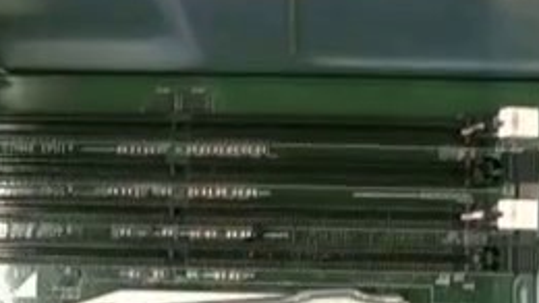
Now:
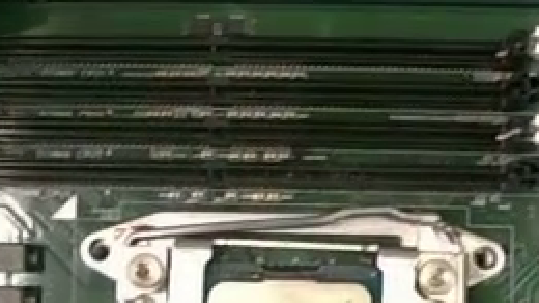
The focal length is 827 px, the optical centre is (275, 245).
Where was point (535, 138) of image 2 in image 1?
[499, 222]
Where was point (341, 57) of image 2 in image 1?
[303, 133]
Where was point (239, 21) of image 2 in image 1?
[200, 96]
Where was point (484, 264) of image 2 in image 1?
out of view
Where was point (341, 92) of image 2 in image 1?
[303, 169]
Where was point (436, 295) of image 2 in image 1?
out of view
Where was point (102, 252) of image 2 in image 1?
out of view
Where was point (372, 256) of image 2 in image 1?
out of view
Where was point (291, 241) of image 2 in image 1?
out of view
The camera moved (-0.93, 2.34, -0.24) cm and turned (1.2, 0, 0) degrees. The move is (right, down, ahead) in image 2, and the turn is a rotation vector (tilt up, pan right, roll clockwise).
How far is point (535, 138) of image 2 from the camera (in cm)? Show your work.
Match in image 1: (499, 222)
Lens distortion: small
Corrected for the turn = (499, 222) rotated by (-1.2, 0, 0) degrees = (499, 239)
Disparity in y = 239 - 138 = 101 px
Pixels from centre = 239 - 245 = -6 px
Depth = (focal length * move down - pixels from centre * move ahead) / disparity = (827 * 2.34 - (-6) * (-0.24)) / 101 = (1935.18 - 1.44) / 101 = 1933.74 / 101 = 19.1 cm
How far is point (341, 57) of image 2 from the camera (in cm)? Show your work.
Match in image 1: (303, 133)
Lens distortion: small
Corrected for the turn = (303, 133) rotated by (-1.2, 0, 0) degrees = (303, 151)
Disparity in y = 151 - 57 = 94 px
Pixels from centre = 151 - 245 = -94 px
Depth = (focal length * move down - pixels from centre * move ahead) / disparity = (827 * 2.34 - (-94) * (-0.24)) / 94 = (1935.18 - 22.56) / 94 = 1912.62 / 94 = 20.3 cm
